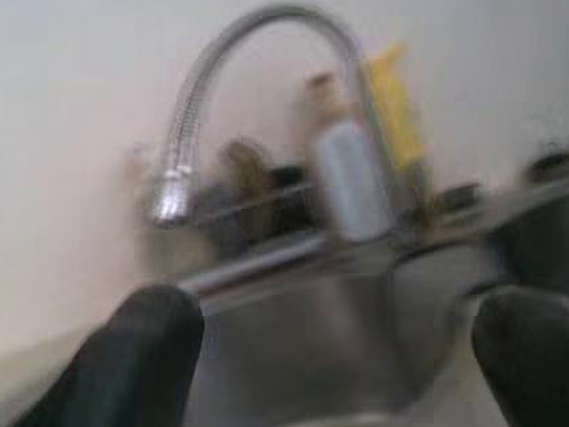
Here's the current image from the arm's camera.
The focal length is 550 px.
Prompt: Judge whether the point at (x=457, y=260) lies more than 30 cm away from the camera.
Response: Yes.

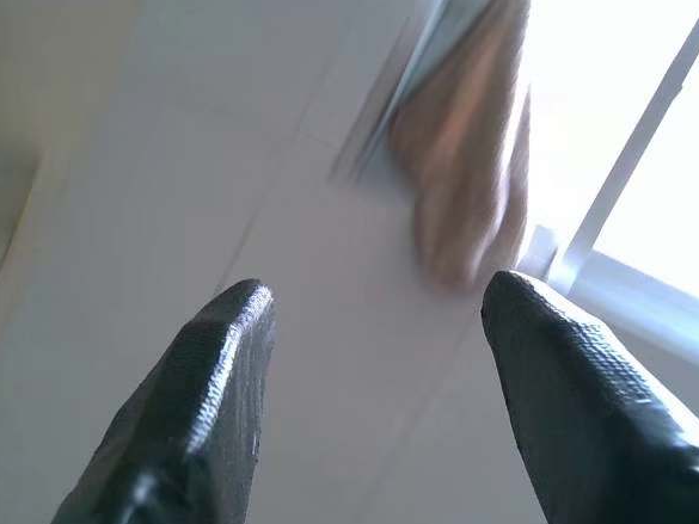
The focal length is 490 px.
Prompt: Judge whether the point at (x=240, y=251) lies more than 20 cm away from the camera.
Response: Yes.

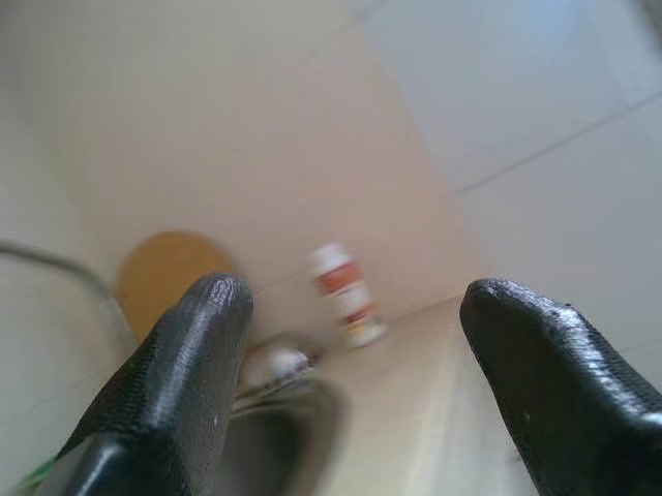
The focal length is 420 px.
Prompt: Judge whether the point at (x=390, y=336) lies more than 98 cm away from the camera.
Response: No.

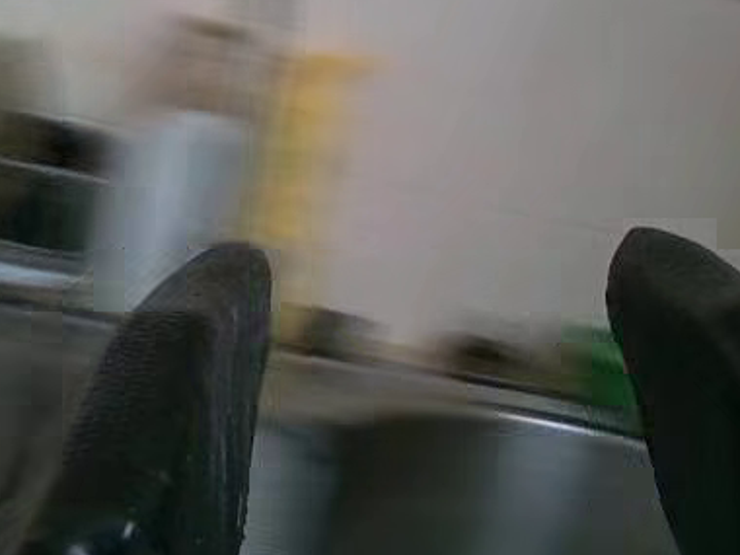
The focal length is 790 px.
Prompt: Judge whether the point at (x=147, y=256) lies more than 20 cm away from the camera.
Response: Yes.

